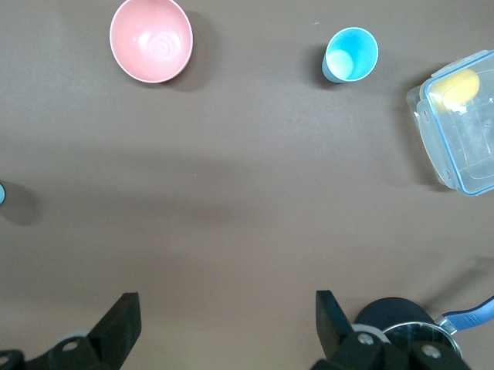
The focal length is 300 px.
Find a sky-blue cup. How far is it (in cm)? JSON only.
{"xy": [352, 50], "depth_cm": 49.2}
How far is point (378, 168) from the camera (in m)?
0.55
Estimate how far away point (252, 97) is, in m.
0.53
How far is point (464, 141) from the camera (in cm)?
49.3
